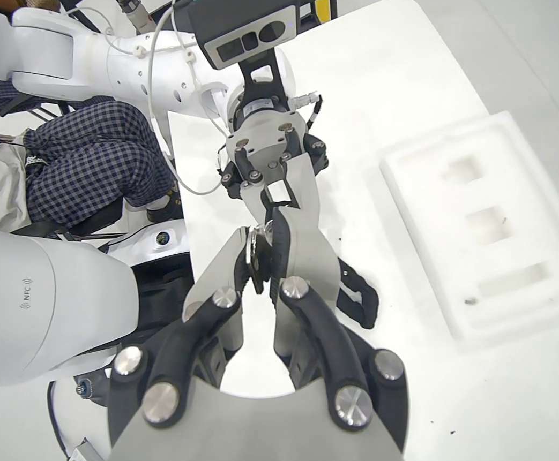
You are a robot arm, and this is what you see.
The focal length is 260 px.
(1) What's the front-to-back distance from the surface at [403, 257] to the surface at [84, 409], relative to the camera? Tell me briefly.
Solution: It's 0.754 m deeper.
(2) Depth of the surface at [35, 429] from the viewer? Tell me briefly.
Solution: Maybe 1.201 m.
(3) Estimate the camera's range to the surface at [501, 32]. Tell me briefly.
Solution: Close to 1.075 m.
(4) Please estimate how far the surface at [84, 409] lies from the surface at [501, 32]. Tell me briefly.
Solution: About 2.701 m, straight-line.
